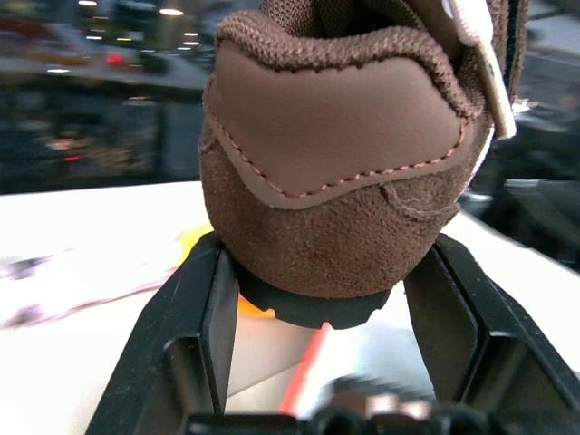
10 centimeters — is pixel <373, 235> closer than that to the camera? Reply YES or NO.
YES
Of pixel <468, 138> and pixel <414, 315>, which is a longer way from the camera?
pixel <414, 315>
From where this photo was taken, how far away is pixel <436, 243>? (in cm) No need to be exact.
8
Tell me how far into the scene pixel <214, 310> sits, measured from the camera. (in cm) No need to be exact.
7
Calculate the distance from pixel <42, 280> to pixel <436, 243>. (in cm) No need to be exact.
33
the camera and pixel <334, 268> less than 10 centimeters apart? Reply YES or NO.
YES
